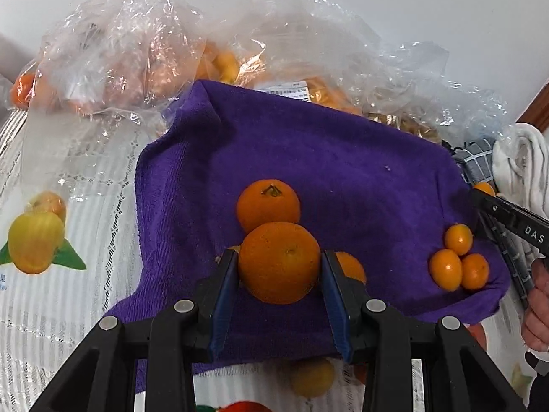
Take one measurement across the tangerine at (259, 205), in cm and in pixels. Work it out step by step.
Physical size ~ 4.1 cm
Opposite edges: (236, 210), (298, 197)
Size in the image = sqrt((298 - 236)**2 + (210 - 197)**2) = 63 px
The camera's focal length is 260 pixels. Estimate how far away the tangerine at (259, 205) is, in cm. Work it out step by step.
Depth = focal length * physical size / size in the image = 260 * 4.1 / 63 = 16.9 cm
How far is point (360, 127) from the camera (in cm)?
26.0
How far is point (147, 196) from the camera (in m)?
0.149
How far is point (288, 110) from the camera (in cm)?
23.6
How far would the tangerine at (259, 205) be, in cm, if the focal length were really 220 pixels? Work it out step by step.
Depth = focal length * physical size / size in the image = 220 * 4.1 / 63 = 14.3 cm
